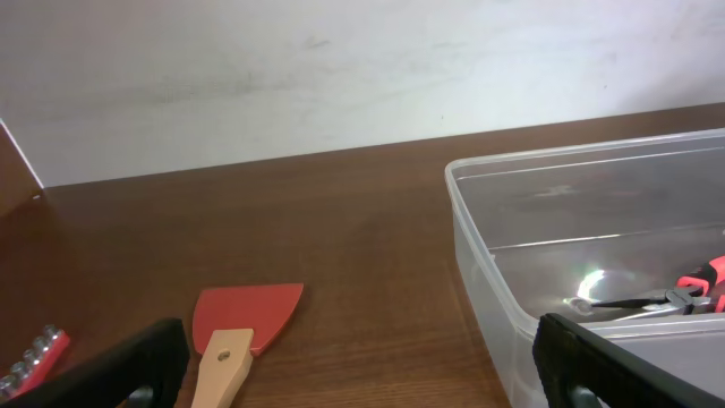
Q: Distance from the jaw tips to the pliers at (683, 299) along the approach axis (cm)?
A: ~14.4 centimetres
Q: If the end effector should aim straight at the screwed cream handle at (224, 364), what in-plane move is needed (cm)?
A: left 10.2 centimetres, down 15.2 centimetres
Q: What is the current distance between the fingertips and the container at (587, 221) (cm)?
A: ~33.6 centimetres
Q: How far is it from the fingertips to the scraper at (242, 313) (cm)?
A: ~24.7 centimetres
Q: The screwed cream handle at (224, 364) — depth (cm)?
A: ~27.0 centimetres
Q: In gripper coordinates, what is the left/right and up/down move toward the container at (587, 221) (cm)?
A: right 21.5 centimetres, down 9.7 centimetres
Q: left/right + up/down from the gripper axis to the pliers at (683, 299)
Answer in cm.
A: right 24.0 centimetres, down 11.1 centimetres
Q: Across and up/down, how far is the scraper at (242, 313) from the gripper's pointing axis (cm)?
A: left 10.3 centimetres, down 14.8 centimetres
